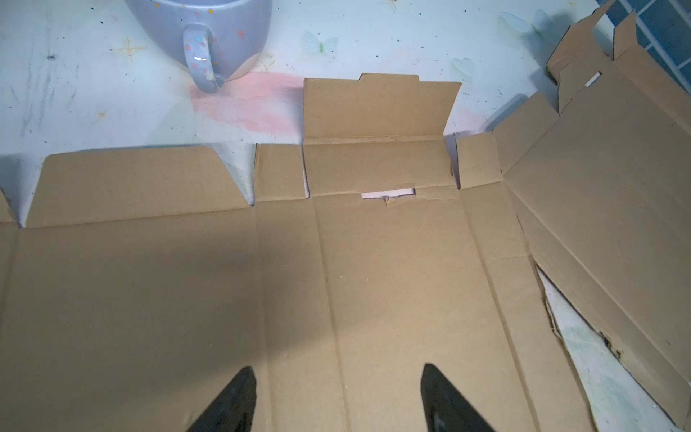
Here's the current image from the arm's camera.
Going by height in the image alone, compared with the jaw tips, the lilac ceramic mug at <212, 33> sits higher.
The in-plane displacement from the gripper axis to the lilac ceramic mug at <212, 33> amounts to 0.089 m to the left and 0.133 m up.
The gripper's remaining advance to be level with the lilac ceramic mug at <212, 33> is 0.164 m.
